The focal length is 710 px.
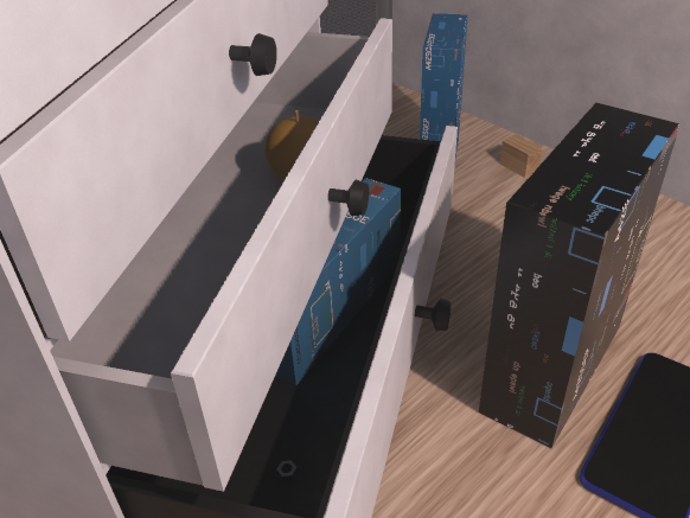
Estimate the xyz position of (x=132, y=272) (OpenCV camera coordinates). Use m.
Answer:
(-0.164, 0.010, 0.548)

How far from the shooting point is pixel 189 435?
37.1 centimetres

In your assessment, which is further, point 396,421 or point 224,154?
point 224,154

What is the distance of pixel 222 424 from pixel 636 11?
91.5cm

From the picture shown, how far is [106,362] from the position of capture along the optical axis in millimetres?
477

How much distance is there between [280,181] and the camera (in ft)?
2.090

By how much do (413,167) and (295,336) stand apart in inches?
10.84

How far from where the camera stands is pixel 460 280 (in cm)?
69.9

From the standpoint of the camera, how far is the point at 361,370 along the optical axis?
23.76 inches

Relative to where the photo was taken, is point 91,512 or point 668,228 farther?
point 668,228

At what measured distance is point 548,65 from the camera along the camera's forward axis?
1.165 metres

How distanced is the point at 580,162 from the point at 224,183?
1.035ft

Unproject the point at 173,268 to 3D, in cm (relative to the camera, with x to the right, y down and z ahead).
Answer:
(-13.3, 0.7, 55.0)

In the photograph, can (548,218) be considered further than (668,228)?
No

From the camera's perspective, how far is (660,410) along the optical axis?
558mm

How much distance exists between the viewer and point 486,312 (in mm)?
663

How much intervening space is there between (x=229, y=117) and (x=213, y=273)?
0.123 metres
